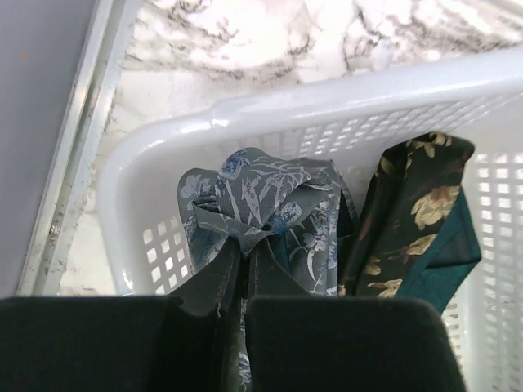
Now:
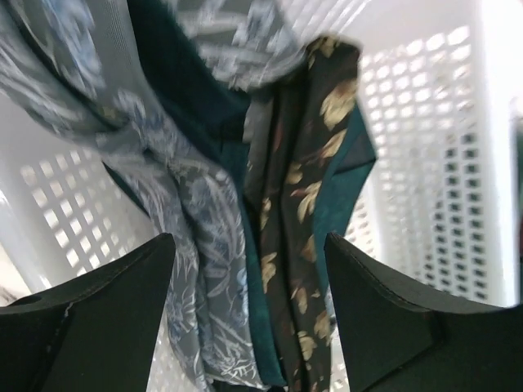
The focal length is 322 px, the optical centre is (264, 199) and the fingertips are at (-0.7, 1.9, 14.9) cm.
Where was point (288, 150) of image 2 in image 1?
[370, 243]
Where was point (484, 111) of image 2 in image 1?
out of view
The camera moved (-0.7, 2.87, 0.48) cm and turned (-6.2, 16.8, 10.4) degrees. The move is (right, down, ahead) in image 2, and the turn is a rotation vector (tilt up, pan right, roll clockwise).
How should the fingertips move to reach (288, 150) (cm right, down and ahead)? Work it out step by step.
Match in image 1: (370, 243)
Lens distortion: small
Corrected for the turn = (370, 243) rotated by (6.2, -16.8, -10.4) degrees = (275, 196)
Parallax in y = 196 − 150 = 46 px
Pixels from centre = 196 − 199 = -3 px
Depth = (focal length × move down − pixels from centre × move ahead) / parallax = (322 × 2.87 − (-3) × 0.48) / 46 = (924.14 − (-1.44)) / 46 = 925.58 / 46 = 20.1 cm
Right of the camera = (x − centre x) × depth / focal length = (288 − 264) × 20.1 / 322 = 1.5 cm
Down from the camera = (y − centre y) × depth / focal length = (150 − 199) × 20.1 / 322 = -3.1 cm
From the fingertips = (right, down, depth) − fingertips = (1.5, -3.1, 20.1) − (-0.7, 1.9, 14.9) = (2.2, -5.0, 5.2) cm
Is that point where the fingertips would close? no
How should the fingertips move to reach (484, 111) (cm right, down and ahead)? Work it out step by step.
Match in image 1: out of view, so can't triangulate
Depth by eye ≈ 19.1 cm
Right of the camera ≈ 13.3 cm
Down from the camera ≈ -5.3 cm
From the fingertips = (right, down, depth) − fingertips = (13.3, -5.3, 19.1) − (-0.7, 1.9, 14.9) = (14.0, -7.2, 4.2) cm
Is that point where the fingertips would close? no
